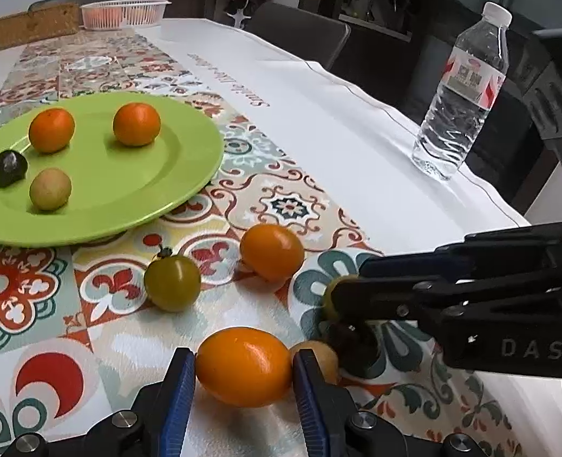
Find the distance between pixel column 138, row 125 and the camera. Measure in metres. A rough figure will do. approximately 0.24 metres
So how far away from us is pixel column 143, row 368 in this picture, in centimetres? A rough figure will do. approximately 13 centimetres
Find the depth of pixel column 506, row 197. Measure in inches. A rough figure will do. approximately 42 inches
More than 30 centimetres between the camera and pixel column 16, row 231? no
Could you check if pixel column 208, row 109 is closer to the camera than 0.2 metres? no
